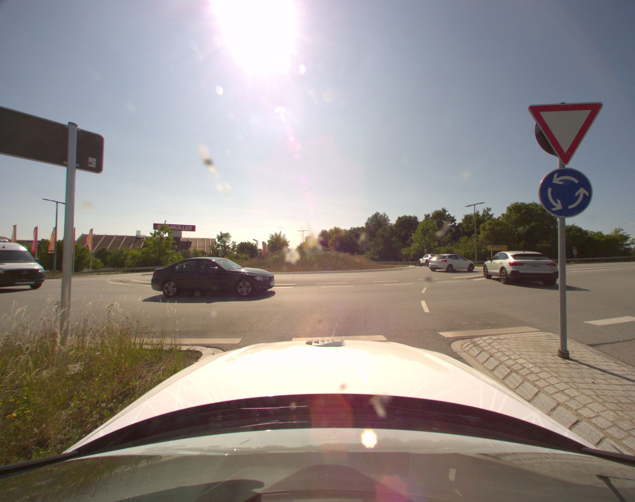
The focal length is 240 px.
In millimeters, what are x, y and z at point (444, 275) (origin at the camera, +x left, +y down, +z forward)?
(-7943, 1661, 15475)

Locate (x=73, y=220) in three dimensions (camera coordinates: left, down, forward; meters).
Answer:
(3.01, -0.35, 2.88)

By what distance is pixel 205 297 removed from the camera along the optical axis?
8.49 metres

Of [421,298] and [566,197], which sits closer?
[566,197]

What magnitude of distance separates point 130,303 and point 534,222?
65.4m

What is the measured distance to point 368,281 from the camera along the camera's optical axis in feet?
40.6

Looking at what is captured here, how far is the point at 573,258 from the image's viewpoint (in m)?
39.9

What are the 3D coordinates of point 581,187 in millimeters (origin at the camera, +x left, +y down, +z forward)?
(-3133, -738, 2867)

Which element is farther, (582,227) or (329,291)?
(582,227)

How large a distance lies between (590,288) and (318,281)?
1141 centimetres

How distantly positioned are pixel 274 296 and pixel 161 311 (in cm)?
328

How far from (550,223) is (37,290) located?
74.1 meters

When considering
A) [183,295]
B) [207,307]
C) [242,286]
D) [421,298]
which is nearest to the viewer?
[207,307]

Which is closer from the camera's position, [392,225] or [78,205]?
[78,205]

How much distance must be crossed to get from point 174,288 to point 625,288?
56.9 feet

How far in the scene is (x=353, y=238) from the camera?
71.5 m

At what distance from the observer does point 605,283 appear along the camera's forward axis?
10859 millimetres

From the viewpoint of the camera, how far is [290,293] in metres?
9.05

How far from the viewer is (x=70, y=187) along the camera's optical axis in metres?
2.87

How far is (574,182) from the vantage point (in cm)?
288

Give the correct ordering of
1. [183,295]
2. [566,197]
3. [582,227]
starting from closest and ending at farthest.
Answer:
[566,197]
[183,295]
[582,227]

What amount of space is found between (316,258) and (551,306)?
20965 mm

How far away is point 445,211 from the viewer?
2505 inches
